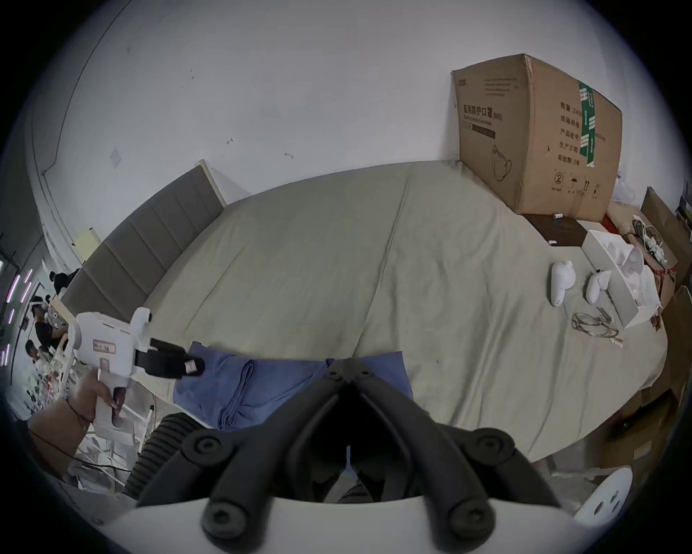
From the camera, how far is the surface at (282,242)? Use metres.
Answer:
0.62 m.
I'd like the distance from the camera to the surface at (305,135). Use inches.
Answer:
36 in.
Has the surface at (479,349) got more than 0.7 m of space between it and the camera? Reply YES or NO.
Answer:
NO.
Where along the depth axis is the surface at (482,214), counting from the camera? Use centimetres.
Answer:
50 cm.
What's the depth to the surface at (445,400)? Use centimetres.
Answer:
23 cm.
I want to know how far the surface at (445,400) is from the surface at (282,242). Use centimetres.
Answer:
59 cm.
